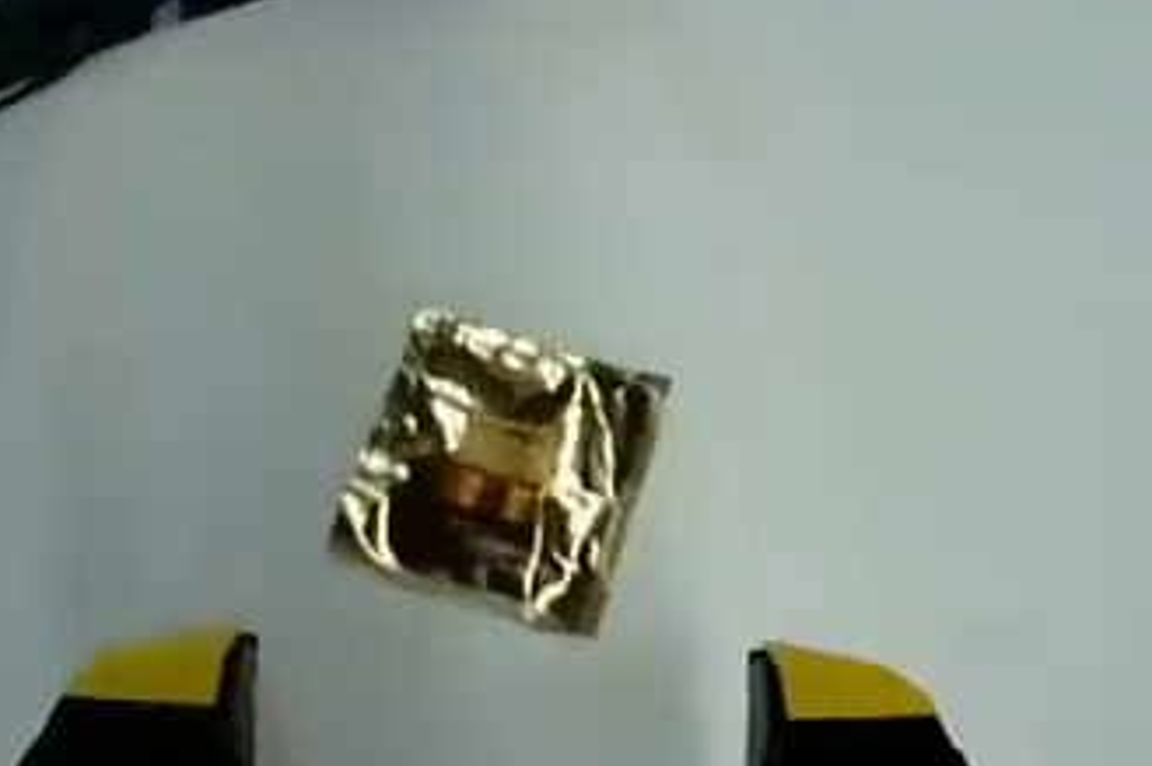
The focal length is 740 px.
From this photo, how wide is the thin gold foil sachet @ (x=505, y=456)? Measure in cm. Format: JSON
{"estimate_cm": 6.1}

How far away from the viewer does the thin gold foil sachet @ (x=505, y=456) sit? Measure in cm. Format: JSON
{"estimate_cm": 16.3}

